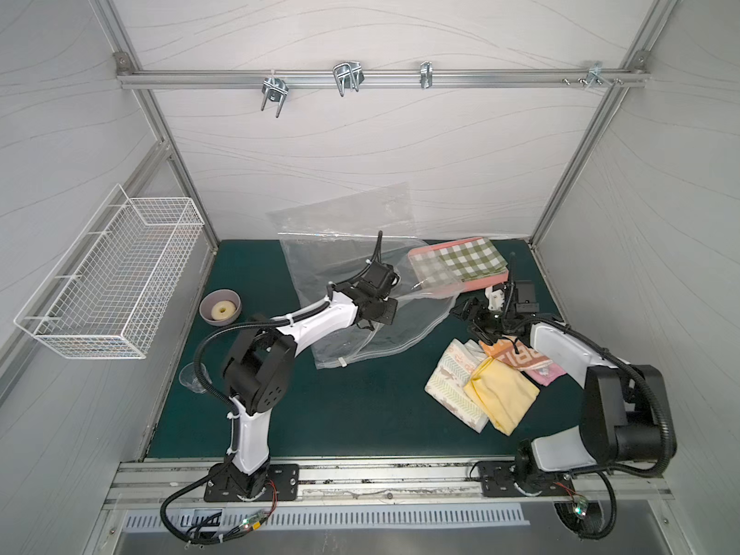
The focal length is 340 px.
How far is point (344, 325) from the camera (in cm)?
64.6
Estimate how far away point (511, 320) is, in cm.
70.2
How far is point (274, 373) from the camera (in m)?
0.493
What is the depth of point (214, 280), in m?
1.116
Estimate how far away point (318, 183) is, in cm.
109.5
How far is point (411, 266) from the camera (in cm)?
116.1
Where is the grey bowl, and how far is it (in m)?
(219, 308), 1.008 m
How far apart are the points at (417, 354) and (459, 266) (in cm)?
38.6
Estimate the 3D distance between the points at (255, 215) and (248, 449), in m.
0.792
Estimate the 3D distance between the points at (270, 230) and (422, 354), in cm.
70.1
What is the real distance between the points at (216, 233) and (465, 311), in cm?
91.6
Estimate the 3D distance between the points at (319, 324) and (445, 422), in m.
0.478
